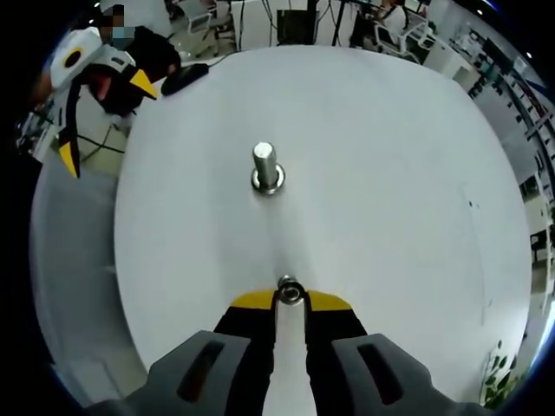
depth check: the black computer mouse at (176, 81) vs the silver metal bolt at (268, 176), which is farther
The black computer mouse.
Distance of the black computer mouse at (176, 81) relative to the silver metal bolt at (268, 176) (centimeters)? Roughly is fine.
~31 centimeters.
